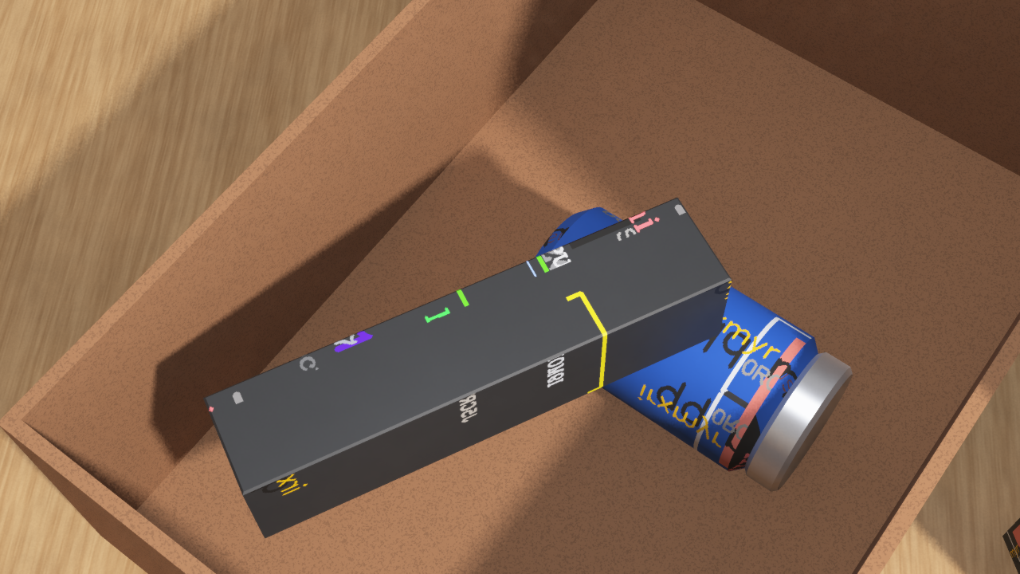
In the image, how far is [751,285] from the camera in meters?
0.603

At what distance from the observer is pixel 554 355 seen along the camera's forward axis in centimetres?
47.1

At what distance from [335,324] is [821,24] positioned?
0.264 meters

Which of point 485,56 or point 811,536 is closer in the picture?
point 811,536

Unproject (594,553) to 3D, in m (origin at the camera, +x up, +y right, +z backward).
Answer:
(-0.107, 0.034, -0.547)

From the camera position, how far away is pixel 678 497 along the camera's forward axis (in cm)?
55.7

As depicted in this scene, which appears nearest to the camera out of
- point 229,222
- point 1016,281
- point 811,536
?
point 229,222

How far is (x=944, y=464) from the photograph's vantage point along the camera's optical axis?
43.8cm

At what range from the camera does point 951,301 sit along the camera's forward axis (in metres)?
0.597

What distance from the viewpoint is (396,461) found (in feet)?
1.578

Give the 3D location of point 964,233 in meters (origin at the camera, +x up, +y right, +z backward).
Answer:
(0.024, 0.204, -0.613)

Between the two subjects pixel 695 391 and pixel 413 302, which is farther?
pixel 413 302

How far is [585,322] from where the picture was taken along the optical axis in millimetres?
477

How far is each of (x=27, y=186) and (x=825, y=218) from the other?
370mm

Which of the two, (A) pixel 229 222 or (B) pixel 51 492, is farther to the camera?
(B) pixel 51 492

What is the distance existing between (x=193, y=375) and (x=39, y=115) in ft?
0.647

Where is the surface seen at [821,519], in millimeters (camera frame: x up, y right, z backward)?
(-94, 126, -552)

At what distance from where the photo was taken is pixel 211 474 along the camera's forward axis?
567 mm

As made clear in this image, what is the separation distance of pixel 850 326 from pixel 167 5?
37.1cm

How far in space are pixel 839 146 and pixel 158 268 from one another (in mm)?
324

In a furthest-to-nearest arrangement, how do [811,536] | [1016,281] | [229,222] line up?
1. [1016,281]
2. [811,536]
3. [229,222]

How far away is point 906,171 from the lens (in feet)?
2.063

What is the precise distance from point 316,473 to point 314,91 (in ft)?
0.847
